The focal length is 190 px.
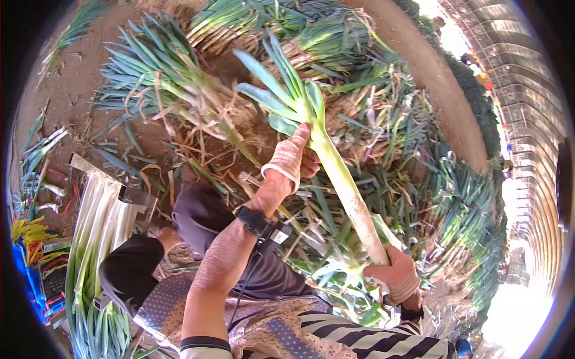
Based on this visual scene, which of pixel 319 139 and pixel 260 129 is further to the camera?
pixel 260 129

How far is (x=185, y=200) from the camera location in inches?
10.59

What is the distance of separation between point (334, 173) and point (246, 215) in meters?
0.154

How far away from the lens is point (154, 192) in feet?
2.012

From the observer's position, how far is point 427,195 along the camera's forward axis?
1.205 metres

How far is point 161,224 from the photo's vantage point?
56.0 cm

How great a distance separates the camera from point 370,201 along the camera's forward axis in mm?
822

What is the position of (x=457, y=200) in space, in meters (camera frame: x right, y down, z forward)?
(1.401, 0.132, 1.053)

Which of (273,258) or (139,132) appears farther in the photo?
(139,132)

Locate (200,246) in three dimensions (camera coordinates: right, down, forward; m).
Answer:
(-0.157, 0.108, 0.285)

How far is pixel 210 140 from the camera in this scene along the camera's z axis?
71.2 centimetres

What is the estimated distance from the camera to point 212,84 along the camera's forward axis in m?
0.650

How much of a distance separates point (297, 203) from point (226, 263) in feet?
1.787

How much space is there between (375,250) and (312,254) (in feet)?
1.680

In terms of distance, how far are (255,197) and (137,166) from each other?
26.31 inches

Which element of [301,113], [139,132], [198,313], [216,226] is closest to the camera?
[198,313]

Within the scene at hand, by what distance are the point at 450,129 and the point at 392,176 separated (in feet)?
6.307

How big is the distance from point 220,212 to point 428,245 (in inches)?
61.61

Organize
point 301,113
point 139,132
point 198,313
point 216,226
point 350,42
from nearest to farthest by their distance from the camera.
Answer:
point 198,313 → point 216,226 → point 301,113 → point 139,132 → point 350,42

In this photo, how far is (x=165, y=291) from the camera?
0.299 m

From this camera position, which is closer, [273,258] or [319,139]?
[319,139]

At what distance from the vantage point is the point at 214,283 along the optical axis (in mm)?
237

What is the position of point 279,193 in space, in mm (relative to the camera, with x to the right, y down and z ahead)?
(-16, 15, 299)
